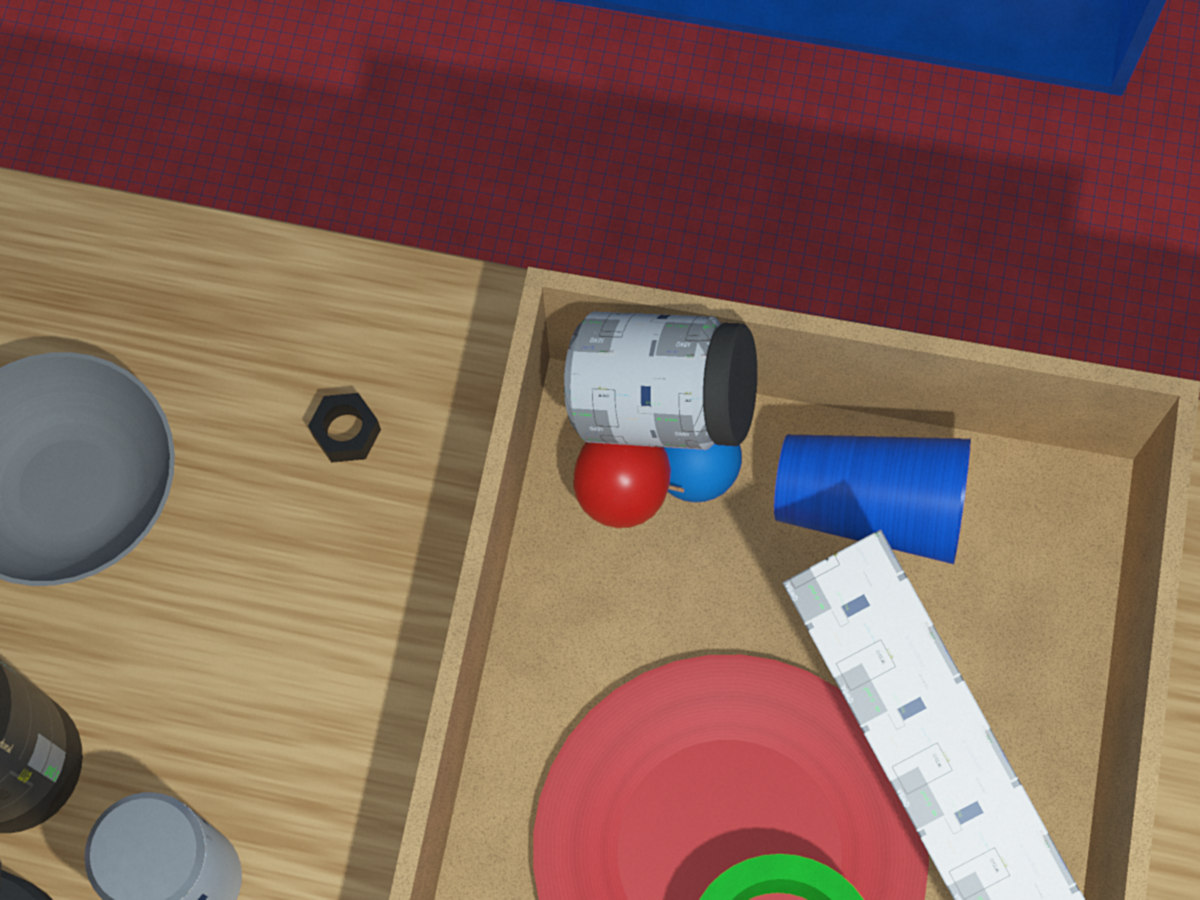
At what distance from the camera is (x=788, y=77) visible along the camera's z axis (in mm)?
2316

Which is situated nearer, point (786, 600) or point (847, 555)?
point (847, 555)

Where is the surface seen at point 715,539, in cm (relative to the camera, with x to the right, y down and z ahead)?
(7.3, 5.6, 130.4)

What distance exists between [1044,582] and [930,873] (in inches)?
7.72

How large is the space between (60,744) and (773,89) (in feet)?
4.38

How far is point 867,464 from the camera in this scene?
120.8cm

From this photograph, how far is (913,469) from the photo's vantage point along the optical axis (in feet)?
3.94

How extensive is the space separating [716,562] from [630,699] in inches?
4.20

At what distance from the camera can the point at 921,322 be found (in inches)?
87.38

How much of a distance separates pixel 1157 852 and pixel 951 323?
41.26 inches

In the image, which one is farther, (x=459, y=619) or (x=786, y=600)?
(x=786, y=600)

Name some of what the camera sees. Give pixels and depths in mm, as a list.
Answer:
- jar [661,380]: 1171 mm
- nut [338,409]: 1325 mm

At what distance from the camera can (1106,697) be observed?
1267 mm

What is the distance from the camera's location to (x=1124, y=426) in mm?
1268

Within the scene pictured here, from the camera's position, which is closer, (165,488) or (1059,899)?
(1059,899)

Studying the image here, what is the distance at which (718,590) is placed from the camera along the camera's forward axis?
4.245 ft

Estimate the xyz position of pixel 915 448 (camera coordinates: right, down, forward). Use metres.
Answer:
(0.184, -0.001, 1.210)

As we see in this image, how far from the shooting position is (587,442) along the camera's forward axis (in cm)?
125.1
